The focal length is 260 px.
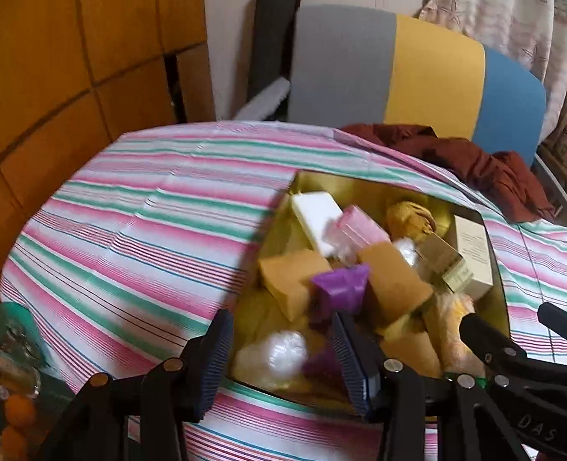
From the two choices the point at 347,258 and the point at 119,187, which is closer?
the point at 347,258

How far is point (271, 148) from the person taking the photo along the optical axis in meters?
0.481

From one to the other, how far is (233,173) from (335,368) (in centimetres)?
34.6

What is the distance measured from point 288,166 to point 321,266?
0.769ft

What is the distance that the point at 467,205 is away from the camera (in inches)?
15.07

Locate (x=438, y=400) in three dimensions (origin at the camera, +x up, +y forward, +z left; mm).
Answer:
(-55, 60, -52)

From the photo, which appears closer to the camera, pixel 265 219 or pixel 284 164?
pixel 265 219

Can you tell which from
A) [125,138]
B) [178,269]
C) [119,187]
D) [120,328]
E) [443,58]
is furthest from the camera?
[443,58]

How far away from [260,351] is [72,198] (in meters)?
0.509

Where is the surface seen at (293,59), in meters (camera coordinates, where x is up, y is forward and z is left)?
(0.664, 0.838, -0.039)

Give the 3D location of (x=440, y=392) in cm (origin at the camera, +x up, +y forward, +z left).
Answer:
(-5.4, 6.3, -5.4)

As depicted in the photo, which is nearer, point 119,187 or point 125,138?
point 119,187

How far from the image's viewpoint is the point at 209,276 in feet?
0.954

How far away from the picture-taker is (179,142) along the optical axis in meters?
0.520

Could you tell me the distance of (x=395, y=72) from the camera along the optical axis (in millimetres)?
753

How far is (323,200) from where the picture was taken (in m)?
0.346

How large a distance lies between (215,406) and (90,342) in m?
0.172

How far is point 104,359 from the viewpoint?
208mm

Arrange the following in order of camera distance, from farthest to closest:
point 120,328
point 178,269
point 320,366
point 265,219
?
point 265,219 > point 178,269 > point 120,328 > point 320,366

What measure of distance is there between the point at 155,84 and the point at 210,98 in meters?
0.487

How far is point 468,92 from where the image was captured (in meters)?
0.686

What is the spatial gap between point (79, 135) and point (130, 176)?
14.09 inches

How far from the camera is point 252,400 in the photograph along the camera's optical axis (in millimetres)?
194
